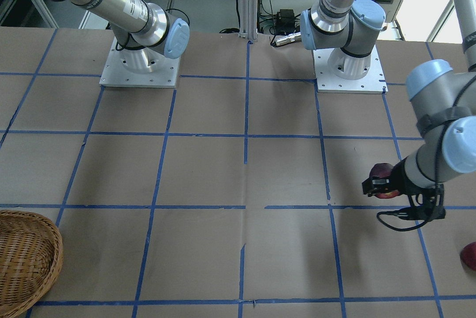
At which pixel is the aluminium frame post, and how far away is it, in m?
(248, 8), 1.085 m
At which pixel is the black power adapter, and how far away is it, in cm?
(285, 17), 222.3 cm
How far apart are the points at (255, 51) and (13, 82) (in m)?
0.83
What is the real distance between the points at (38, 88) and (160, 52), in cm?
47.8
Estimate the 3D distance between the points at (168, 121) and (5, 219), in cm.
47.8
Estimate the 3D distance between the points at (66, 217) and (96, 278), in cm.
19.2
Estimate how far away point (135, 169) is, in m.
0.90
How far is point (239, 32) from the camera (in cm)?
117.1
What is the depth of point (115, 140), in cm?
94.1
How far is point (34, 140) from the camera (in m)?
0.93
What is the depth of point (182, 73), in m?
1.09
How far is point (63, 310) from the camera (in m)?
0.71
